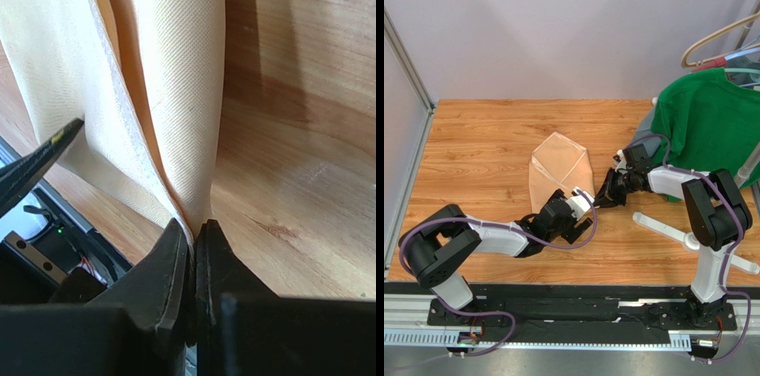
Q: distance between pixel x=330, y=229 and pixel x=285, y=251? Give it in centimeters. ~3.5 cm
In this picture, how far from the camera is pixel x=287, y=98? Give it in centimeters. ~12.2 cm
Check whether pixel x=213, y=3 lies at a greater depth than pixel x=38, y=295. no
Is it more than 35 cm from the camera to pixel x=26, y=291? no
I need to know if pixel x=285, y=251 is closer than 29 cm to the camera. yes
